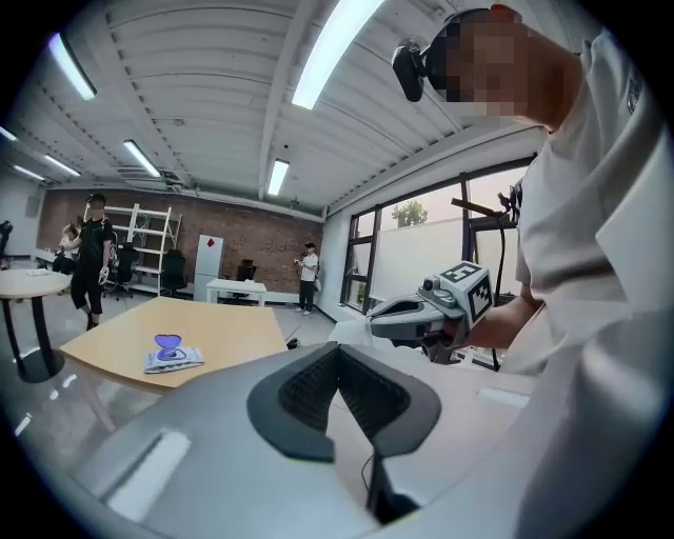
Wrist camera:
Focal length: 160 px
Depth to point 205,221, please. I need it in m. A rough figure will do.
roughly 3.4 metres
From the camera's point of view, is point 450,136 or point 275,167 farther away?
point 275,167
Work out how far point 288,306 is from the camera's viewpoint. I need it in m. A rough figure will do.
roughly 4.3 metres
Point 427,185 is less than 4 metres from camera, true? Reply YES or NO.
YES
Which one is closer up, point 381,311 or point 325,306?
point 381,311
